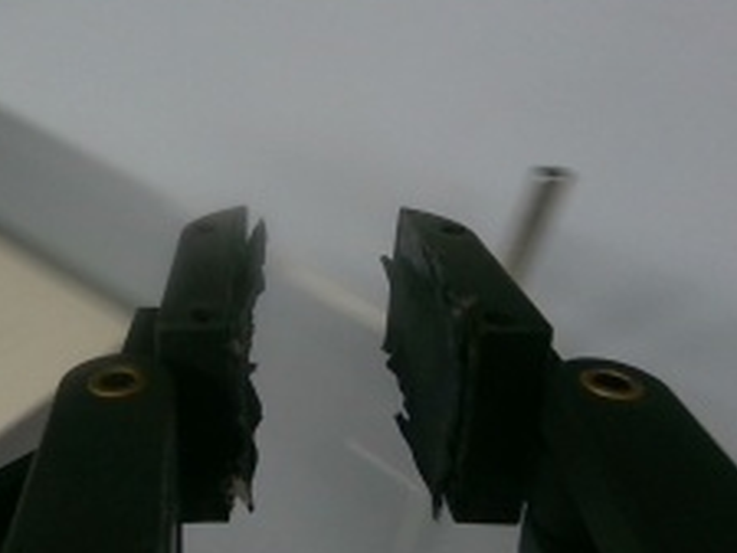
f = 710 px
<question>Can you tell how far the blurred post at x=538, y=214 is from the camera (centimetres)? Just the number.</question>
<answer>21.7</answer>
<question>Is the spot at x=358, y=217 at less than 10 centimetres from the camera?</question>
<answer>no</answer>
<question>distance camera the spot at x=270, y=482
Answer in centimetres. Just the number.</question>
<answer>18.7</answer>
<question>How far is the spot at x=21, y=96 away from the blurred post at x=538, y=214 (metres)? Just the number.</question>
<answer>0.202</answer>
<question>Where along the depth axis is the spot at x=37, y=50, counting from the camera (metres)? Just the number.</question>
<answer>0.278</answer>
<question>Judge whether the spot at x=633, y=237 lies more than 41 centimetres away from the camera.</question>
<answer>no</answer>
